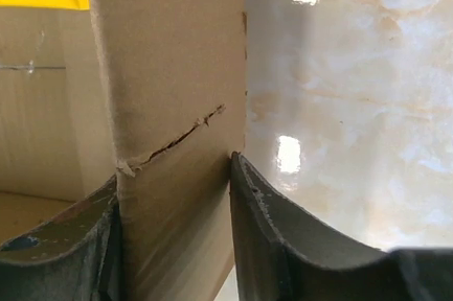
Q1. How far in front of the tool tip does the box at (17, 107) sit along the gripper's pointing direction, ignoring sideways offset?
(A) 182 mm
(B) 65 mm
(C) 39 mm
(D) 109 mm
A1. (B) 65 mm

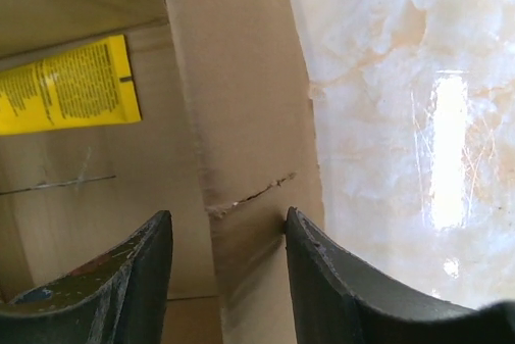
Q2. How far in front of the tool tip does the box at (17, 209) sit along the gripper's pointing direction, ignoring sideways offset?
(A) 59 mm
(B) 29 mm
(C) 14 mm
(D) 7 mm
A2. (A) 59 mm

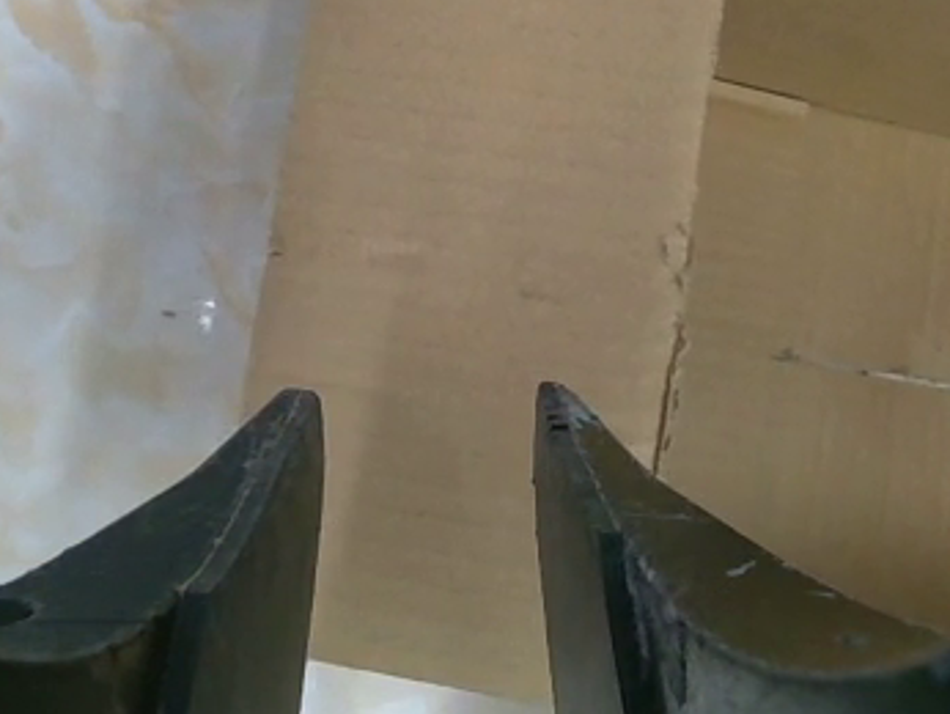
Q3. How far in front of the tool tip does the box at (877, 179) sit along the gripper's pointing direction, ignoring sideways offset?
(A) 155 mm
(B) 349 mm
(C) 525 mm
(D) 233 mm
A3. (A) 155 mm

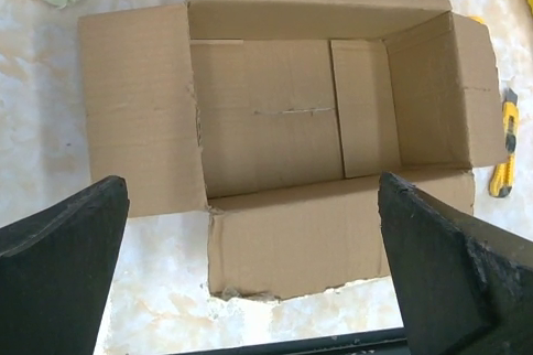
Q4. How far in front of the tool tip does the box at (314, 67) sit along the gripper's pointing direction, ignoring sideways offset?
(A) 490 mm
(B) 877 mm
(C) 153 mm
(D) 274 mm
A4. (D) 274 mm

